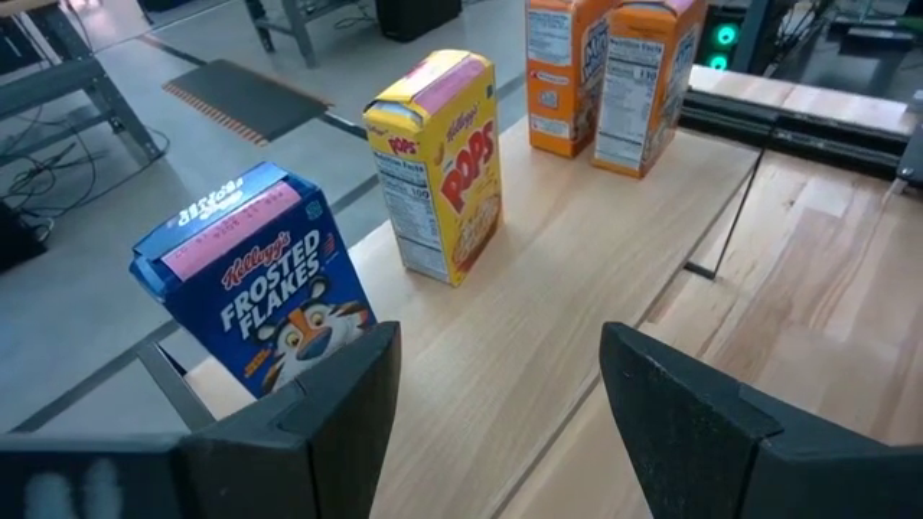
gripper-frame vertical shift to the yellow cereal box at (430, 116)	4.5 centimeters up
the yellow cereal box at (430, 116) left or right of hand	left
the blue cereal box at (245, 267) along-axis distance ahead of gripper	7.5 centimeters
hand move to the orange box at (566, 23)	5.7 centimeters to the right; 10.1 centimeters up; 25.4 centimeters forward
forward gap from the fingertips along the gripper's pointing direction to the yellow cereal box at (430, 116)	14.1 centimeters
